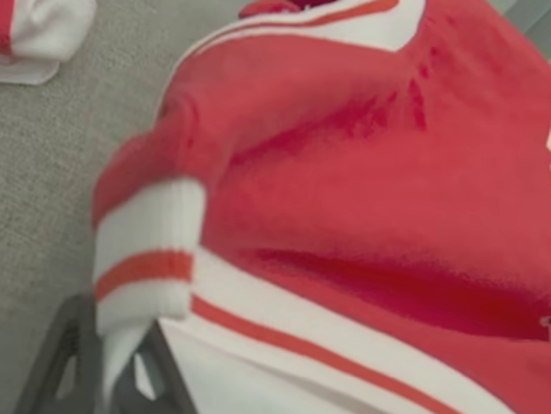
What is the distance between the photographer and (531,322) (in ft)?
0.637

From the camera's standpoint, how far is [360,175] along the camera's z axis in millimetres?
177

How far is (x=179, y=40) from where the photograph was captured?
25.6 cm

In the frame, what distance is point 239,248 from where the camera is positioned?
153mm

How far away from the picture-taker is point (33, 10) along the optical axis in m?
0.169

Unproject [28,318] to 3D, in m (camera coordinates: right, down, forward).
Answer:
(-0.051, 0.023, 0.134)

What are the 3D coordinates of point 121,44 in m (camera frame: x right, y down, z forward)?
(-0.051, -0.056, 0.230)

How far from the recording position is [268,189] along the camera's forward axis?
0.536 ft

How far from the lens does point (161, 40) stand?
0.811 feet

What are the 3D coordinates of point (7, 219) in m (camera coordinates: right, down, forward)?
(-0.061, 0.002, 0.148)

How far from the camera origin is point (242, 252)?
15.4 cm

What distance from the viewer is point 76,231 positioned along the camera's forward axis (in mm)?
158
